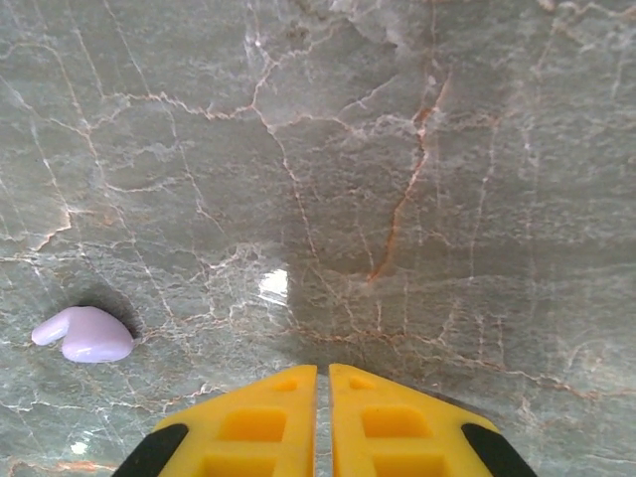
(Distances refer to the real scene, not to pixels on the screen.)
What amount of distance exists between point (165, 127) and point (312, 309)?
0.052 m

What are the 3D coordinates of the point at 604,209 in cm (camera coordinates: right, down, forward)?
(5.1, -0.5, 6.9)

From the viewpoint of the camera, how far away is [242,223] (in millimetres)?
86

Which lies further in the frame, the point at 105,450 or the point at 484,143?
the point at 105,450

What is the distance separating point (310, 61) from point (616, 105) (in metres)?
0.051

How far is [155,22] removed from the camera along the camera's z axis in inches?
2.87

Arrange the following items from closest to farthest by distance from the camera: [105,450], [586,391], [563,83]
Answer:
1. [563,83]
2. [586,391]
3. [105,450]

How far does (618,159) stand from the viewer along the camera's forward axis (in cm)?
6.5

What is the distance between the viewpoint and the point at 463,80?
0.216 feet

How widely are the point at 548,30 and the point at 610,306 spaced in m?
0.053

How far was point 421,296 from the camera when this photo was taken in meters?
0.084

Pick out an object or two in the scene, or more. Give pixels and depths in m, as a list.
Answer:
- lilac earbud (84,335): 0.098 m

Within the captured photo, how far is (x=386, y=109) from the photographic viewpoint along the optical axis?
7.0 cm

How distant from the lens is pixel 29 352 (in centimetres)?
12.2

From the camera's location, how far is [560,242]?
73 millimetres

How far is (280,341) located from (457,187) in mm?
56

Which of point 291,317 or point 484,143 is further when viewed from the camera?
point 291,317

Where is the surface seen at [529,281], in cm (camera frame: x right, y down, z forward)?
(4.1, 0.9, 7.7)
